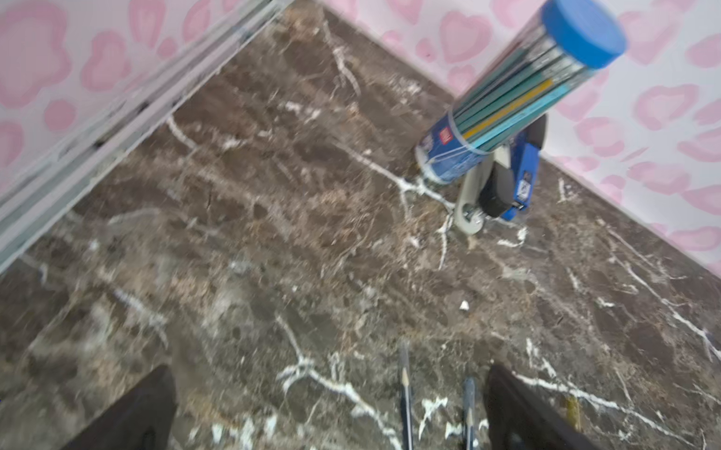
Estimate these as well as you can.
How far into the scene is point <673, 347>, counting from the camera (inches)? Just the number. 18.5
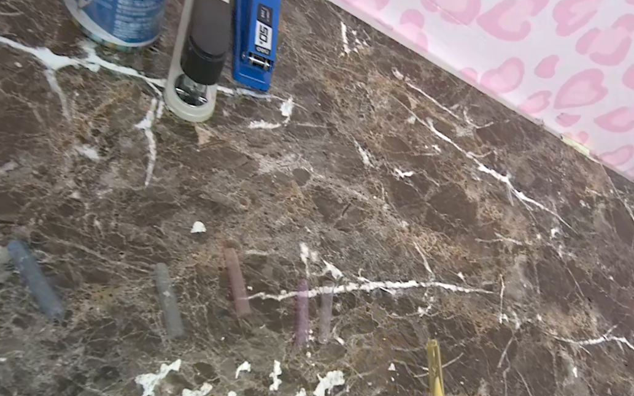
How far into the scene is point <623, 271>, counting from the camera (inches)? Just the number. 22.4
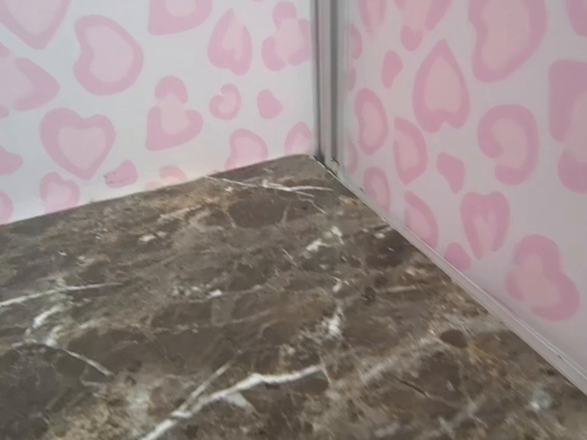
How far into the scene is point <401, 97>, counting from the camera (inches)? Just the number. 16.7
